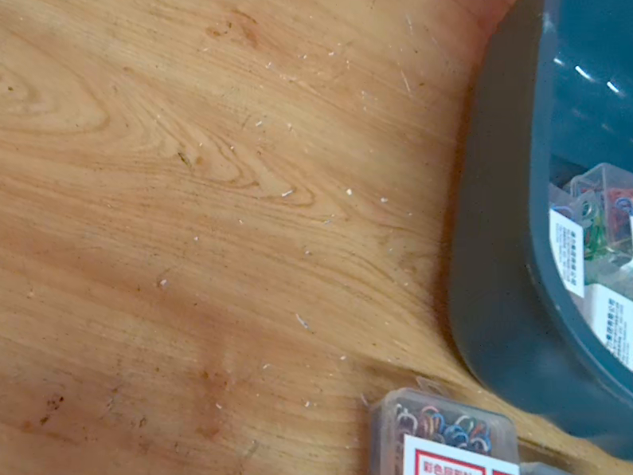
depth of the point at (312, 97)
approximately 28.4cm

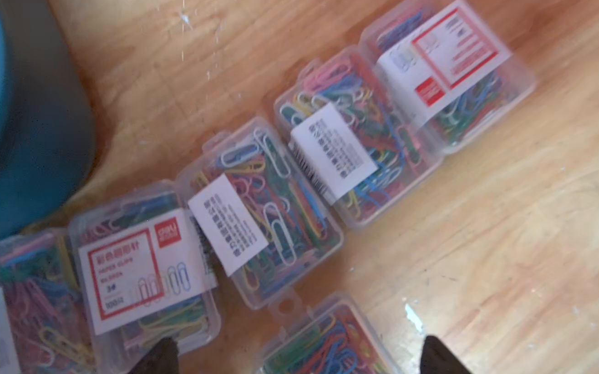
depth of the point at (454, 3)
approximately 14.0cm

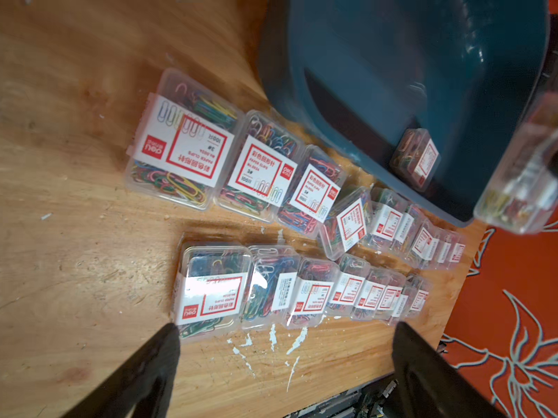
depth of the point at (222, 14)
approximately 15.1cm

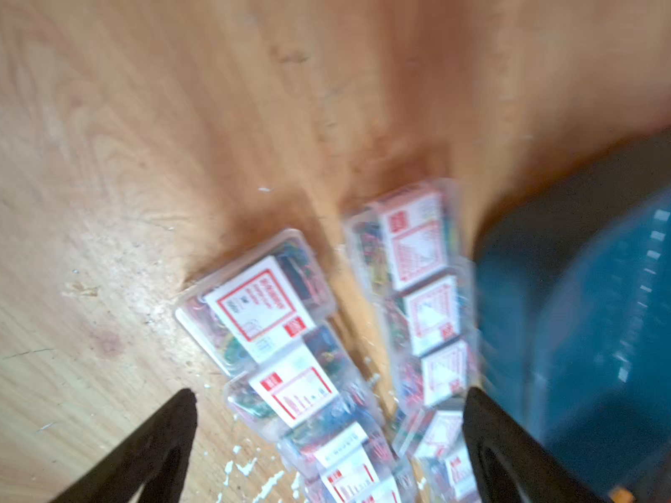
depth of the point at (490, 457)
approximately 8.2cm

